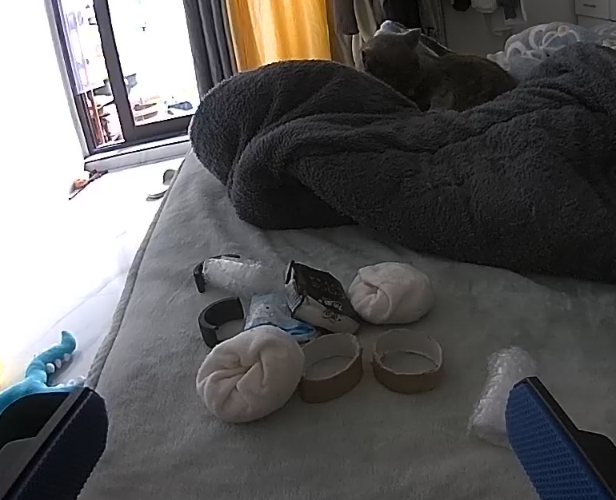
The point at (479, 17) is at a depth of 82.3 inches.
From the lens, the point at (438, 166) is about 19.5 inches away.
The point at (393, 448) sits 10.9 inches from the camera.
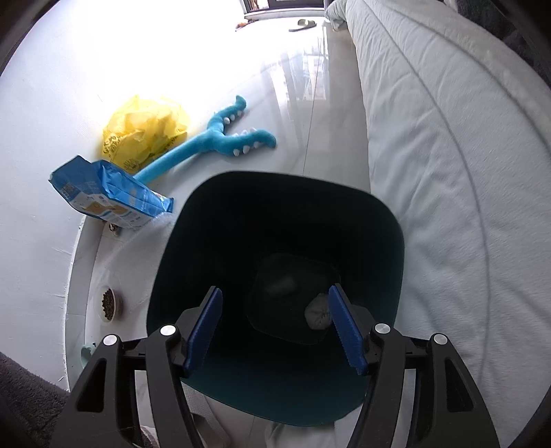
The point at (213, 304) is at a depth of 4.1 inches.
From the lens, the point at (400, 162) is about 6.4 inches away.
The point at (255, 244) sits 15.0 inches from the camera.
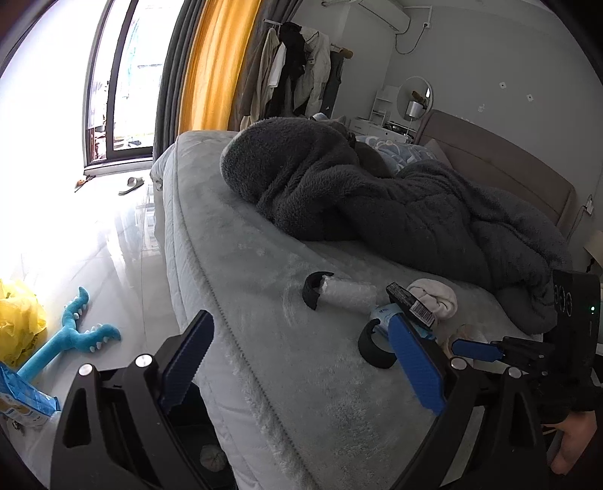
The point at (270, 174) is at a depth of 13.8 inches.
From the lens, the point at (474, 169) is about 54.4 inches away.
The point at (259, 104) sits 57.6 inches from the camera.
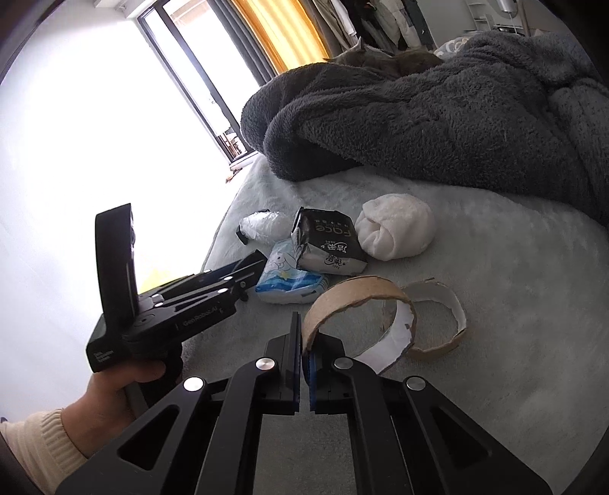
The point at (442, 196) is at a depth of 8.3 inches.
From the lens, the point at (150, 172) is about 48.7 inches away.
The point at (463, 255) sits 5.9 inches from the camera.
